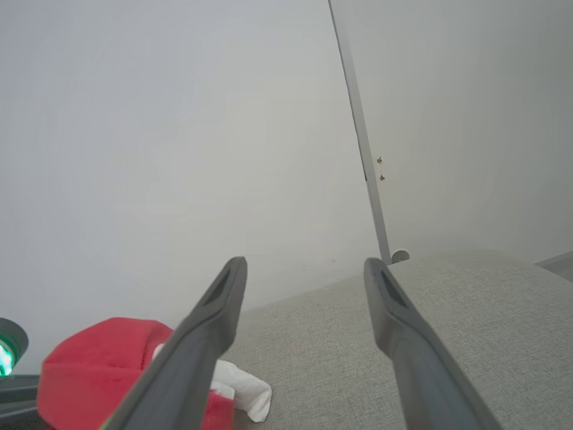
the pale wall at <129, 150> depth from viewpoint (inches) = 20.8
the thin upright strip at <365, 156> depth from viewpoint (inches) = 23.0
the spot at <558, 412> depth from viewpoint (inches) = 6.8
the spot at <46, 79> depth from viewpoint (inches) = 19.5
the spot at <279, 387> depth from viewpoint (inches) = 10.5
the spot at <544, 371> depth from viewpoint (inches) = 8.1
